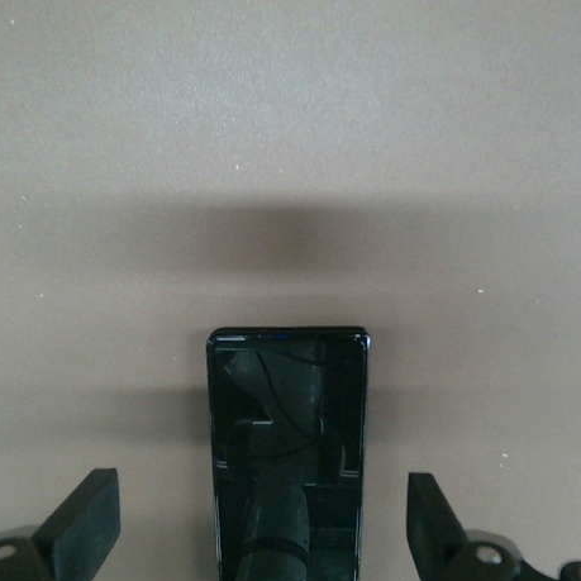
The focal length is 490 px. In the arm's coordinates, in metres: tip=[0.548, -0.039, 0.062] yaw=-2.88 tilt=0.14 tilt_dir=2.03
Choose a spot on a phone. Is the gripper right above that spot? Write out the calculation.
Phone: pixel (287, 386)
Where the gripper would land: (271, 408)
Gap right in the picture ≈ 0.008 m
Gap up in the picture ≈ 0.010 m
Picture right, in the arm's axes = (cos(yaw), sin(yaw)) = (cos(-2.88), sin(-2.88)) = (-0.966, -0.259)
Picture up, in the arm's axes = (-sin(yaw), cos(yaw)) = (0.259, -0.966)
Move = gap right × picture right + gap up × picture up = 0.008 × (-0.966, -0.259) + 0.010 × (0.259, -0.966) = (-0.005, -0.012) m
New position = tip + move = (0.548, -0.039) + (-0.005, -0.012) = (0.543, -0.051) m
Distance to move = √((-0.005)² + (-0.012)²) = 0.013 m
Lined up (within 0.02 m)? 0.013 < 0.02, so yes
